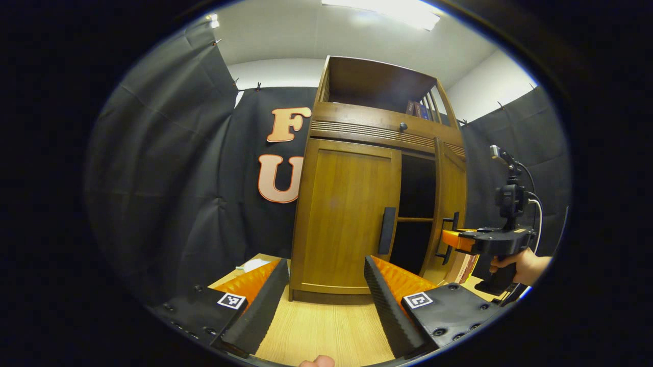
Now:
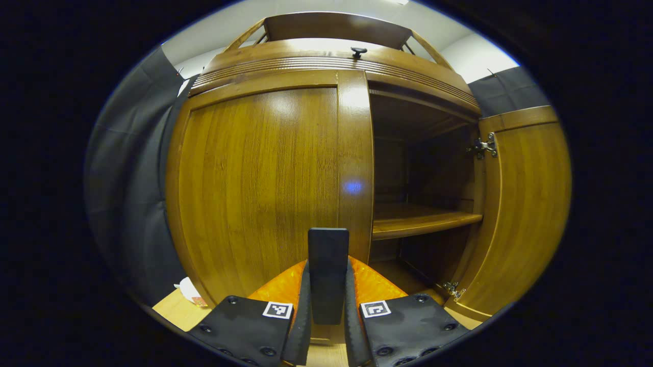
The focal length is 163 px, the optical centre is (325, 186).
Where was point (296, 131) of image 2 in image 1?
[376, 172]
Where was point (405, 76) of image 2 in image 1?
[423, 143]
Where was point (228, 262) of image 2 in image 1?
[332, 230]
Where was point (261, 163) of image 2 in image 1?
[361, 184]
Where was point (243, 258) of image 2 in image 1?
[343, 227]
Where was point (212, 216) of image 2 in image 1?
[329, 206]
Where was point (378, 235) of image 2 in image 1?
[402, 219]
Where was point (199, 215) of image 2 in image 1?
[319, 205]
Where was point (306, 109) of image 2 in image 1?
[380, 163]
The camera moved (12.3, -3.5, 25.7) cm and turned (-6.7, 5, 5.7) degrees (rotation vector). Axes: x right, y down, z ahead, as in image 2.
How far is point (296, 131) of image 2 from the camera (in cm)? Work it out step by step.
Same point in image 1: (376, 172)
Lens distortion: too large to triangulate
Estimated depth: about 16.5 cm
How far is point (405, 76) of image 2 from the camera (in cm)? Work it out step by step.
Same point in image 1: (423, 143)
Lens distortion: too large to triangulate
Estimated depth: about 17.9 cm
